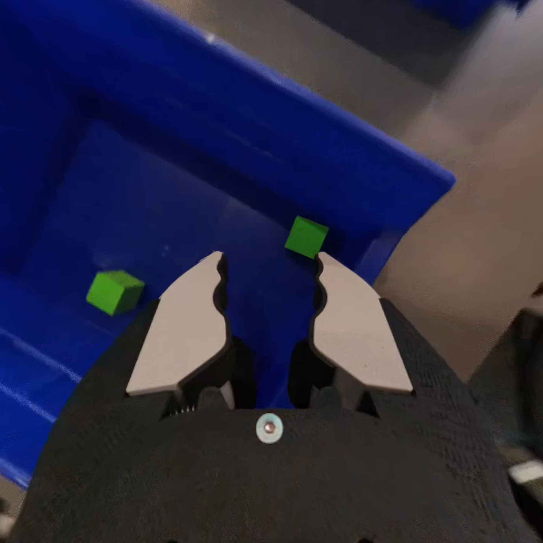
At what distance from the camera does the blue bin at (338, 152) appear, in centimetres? 10.5 cm
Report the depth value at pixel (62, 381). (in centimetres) 15.4 cm
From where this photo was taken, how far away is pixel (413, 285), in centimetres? 18.6 cm
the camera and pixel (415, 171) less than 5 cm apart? no
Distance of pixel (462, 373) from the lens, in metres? 0.188 m
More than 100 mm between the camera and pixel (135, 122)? yes
